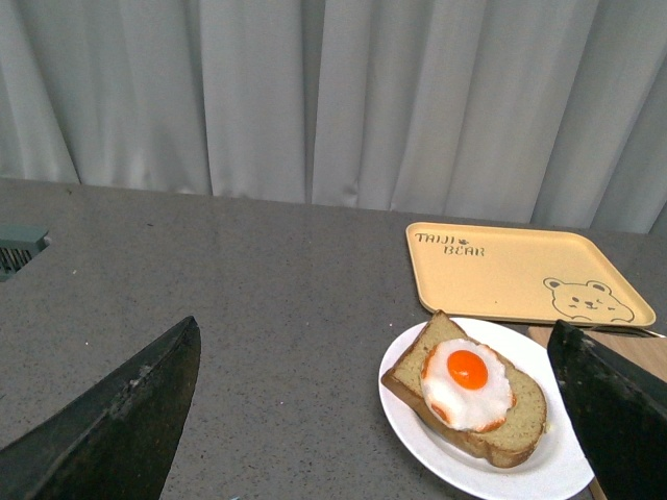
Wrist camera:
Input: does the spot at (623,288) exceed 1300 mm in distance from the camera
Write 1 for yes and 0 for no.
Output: 0
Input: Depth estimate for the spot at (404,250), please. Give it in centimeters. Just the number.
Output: 65.7
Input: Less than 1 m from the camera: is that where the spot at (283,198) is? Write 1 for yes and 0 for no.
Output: 1
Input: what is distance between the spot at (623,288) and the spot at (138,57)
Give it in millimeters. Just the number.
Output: 802
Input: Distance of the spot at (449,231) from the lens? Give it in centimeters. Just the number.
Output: 70.7
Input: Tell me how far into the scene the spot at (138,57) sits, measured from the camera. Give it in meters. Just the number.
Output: 0.630
